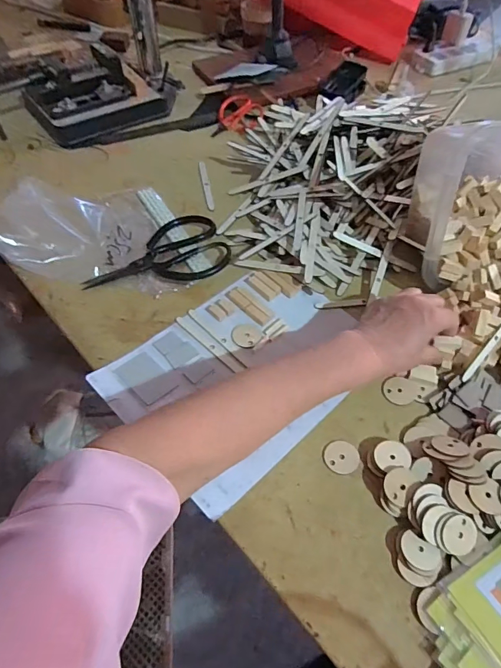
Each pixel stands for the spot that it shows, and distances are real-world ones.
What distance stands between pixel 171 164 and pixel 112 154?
9.6 cm

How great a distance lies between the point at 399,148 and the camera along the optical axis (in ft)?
1.88

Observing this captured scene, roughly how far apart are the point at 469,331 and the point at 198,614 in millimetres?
943

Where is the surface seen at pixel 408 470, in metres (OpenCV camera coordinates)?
(0.148, 0.128, 0.374)

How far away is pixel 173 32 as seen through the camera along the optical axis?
108.5 centimetres

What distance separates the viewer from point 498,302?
466mm

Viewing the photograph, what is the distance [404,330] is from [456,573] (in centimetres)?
21.7

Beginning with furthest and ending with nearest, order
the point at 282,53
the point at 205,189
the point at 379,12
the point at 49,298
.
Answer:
1. the point at 379,12
2. the point at 282,53
3. the point at 205,189
4. the point at 49,298

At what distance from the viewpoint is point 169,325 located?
0.50 metres

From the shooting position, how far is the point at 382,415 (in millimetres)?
425

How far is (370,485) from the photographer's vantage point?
0.38 meters

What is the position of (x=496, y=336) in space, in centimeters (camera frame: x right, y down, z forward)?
(27.0, 0.3, 44.8)

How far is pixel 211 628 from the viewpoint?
954mm

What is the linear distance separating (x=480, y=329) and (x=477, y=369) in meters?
0.04

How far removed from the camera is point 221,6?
101.1 centimetres

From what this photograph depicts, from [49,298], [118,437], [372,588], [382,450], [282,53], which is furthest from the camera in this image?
[282,53]

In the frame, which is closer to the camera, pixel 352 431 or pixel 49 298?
pixel 352 431

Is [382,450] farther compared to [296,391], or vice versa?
[382,450]

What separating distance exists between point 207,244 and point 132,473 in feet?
1.24

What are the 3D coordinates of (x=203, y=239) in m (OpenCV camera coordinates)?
(-0.063, -0.127, 0.581)

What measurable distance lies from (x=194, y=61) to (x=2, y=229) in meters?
0.60

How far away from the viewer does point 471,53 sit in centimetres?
93.9

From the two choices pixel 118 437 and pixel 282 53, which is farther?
pixel 282 53
